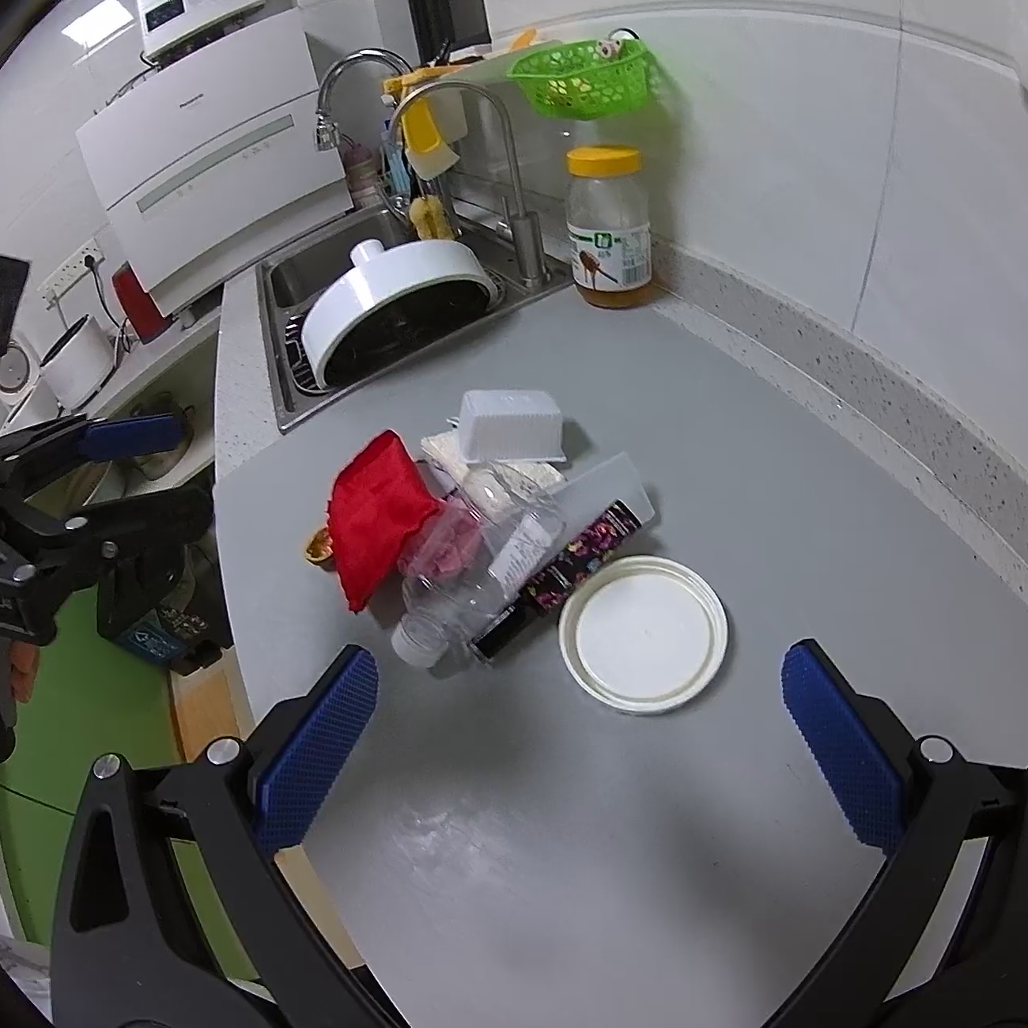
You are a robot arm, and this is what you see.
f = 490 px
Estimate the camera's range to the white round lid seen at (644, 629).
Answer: 27.9 centimetres
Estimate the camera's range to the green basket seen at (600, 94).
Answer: 31.1 centimetres
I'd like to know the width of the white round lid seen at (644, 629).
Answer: 9.6 centimetres
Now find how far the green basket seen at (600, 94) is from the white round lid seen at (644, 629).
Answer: 44.0 centimetres
